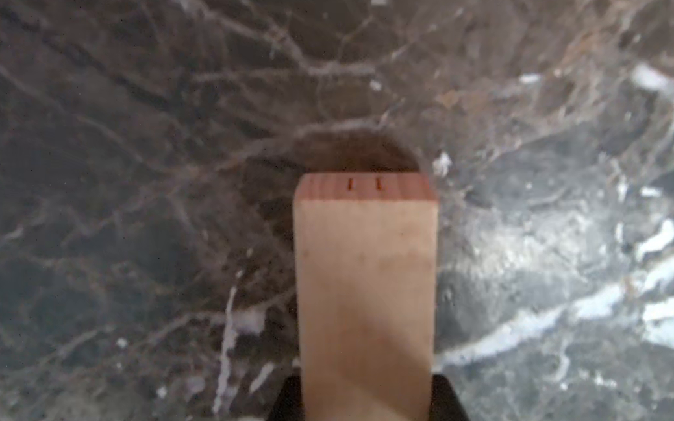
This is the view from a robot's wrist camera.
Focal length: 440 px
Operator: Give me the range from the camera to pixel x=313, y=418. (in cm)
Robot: 8.9 cm or so.
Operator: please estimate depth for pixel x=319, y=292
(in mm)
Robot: About 80 mm.
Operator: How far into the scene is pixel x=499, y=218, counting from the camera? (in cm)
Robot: It's roughly 9.0 cm from the lens.
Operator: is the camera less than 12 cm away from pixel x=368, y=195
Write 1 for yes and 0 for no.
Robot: 1
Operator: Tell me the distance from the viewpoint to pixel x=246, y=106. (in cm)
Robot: It's roughly 8.3 cm from the lens.
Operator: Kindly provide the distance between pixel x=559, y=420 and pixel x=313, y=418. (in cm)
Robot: Roughly 6.1 cm.
